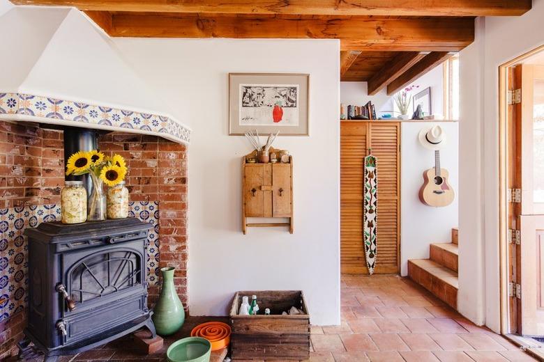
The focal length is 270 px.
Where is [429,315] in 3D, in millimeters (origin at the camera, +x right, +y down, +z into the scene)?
(1349, 1152, 2354)

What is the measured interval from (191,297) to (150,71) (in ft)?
6.15

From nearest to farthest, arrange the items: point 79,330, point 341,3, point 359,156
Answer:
point 79,330 < point 341,3 < point 359,156

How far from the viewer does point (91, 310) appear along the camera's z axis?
1.56 meters

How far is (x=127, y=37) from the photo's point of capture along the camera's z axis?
222 cm

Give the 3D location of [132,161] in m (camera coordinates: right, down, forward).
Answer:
(-1.11, -0.16, 2.17)

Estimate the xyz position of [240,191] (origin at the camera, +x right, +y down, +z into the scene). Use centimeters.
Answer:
(-25, 8, 224)

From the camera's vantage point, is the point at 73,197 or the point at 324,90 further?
the point at 324,90

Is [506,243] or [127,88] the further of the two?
[506,243]

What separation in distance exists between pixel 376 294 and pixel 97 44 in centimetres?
313

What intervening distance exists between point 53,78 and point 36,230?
86cm

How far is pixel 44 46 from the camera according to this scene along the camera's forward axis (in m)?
1.49

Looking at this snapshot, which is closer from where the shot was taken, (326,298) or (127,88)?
(127,88)

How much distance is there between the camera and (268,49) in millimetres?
2240

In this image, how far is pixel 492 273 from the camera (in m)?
2.13

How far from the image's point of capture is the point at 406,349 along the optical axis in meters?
1.88

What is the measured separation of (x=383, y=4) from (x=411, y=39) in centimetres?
59

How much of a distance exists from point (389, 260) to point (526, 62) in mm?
2294

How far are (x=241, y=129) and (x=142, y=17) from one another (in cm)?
120

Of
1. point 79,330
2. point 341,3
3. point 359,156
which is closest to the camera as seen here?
point 79,330

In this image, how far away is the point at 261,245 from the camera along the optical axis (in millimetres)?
2238

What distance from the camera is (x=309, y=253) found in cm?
224

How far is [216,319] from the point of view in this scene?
2.19m
